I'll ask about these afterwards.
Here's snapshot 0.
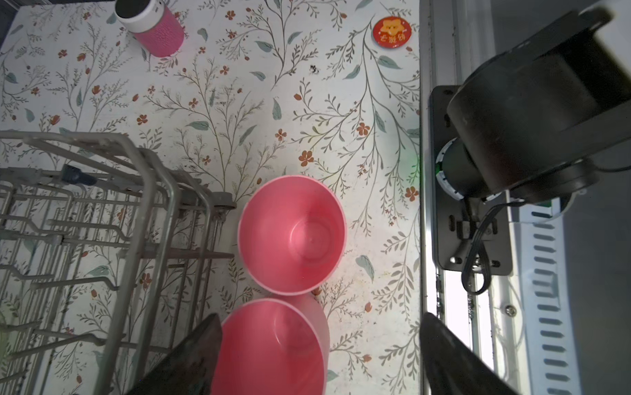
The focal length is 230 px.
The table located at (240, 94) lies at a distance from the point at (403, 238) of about 0.27 metres.
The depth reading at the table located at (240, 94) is 0.32 metres.
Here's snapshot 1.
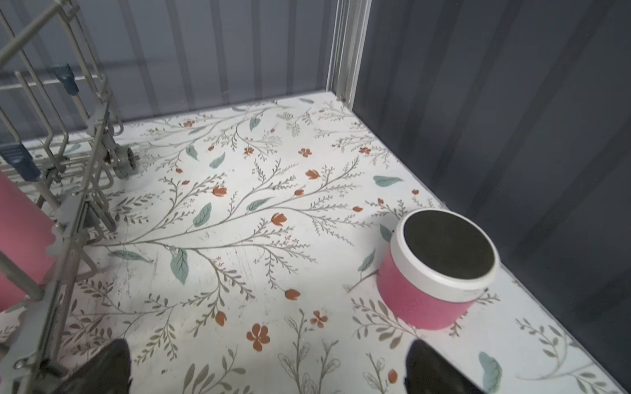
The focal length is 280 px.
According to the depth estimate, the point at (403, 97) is 0.40 metres from the camera.
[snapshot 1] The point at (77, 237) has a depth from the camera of 0.15 metres.
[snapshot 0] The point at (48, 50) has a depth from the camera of 0.39 metres.
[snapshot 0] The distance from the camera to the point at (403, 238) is 0.25 metres.
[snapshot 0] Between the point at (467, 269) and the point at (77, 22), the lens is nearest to the point at (467, 269).
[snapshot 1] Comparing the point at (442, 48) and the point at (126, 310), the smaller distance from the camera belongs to the point at (126, 310).
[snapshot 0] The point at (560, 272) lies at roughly 0.22 metres from the camera.
